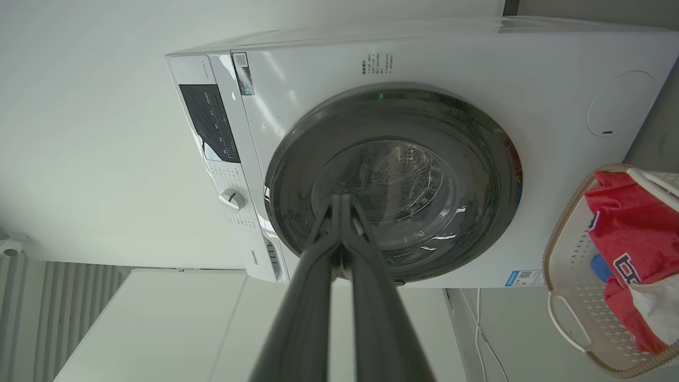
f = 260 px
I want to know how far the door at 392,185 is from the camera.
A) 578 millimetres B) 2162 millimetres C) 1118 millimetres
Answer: A) 578 millimetres
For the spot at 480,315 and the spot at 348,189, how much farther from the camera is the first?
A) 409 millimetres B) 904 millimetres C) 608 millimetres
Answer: C) 608 millimetres
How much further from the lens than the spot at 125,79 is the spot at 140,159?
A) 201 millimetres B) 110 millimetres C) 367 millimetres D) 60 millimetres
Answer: A) 201 millimetres
